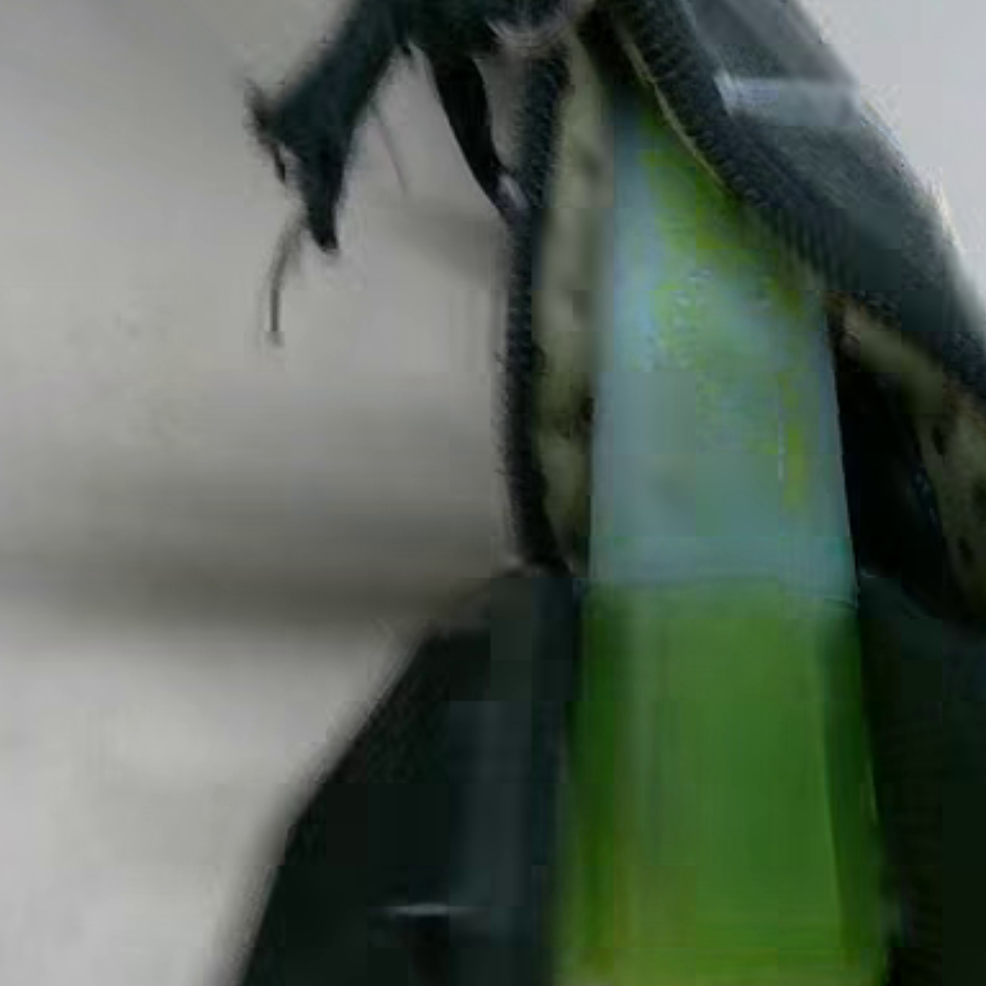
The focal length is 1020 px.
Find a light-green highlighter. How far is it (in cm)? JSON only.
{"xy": [717, 653], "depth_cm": 9.0}
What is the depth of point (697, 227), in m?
0.104
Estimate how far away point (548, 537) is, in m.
0.110
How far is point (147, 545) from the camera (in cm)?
13.7
